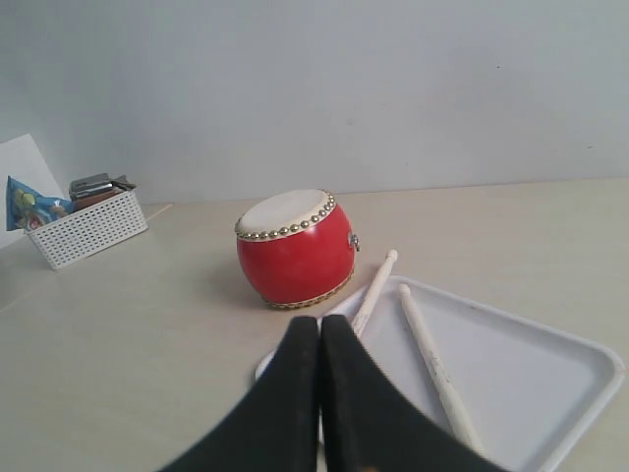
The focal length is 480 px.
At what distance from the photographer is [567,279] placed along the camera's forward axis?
18.29 inches

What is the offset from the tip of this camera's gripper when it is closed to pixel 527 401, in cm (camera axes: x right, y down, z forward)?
(15.3, 9.9, 23.3)

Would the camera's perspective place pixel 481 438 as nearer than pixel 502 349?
Yes

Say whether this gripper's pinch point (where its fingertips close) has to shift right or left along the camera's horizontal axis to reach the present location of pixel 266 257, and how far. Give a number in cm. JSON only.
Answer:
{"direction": "left", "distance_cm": 5.2}

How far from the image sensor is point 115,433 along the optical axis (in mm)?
460

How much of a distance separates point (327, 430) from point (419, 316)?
0.394m

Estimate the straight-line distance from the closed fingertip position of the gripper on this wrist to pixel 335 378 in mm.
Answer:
33

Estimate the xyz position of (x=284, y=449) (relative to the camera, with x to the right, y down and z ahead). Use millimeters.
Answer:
(-4, 31, 65)

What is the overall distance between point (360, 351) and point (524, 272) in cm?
44.6

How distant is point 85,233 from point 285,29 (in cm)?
56.4

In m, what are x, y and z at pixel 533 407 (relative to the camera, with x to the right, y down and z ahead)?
(0.156, 0.135, 0.347)

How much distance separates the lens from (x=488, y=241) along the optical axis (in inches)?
22.38

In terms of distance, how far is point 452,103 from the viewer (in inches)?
26.86

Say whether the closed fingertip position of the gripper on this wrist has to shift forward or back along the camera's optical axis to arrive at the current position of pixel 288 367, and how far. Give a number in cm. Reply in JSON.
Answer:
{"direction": "back", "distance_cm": 3.0}

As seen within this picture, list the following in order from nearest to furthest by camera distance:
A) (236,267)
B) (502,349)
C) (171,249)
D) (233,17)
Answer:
(502,349) < (236,267) < (233,17) < (171,249)

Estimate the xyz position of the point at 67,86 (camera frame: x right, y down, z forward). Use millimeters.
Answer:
(-577, -309, 1149)

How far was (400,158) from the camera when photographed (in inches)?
30.37

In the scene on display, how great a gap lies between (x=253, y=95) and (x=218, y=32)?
0.118 m

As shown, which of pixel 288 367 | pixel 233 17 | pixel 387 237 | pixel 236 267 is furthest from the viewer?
pixel 233 17

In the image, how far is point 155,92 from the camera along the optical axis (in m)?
0.996

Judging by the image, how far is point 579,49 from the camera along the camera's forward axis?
569mm

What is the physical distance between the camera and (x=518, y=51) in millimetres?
605

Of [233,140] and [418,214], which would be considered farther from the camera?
[233,140]

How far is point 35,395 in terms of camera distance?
560 millimetres

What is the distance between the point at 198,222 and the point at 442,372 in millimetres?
677

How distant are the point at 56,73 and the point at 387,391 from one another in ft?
4.192

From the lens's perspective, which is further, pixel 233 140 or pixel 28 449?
pixel 233 140
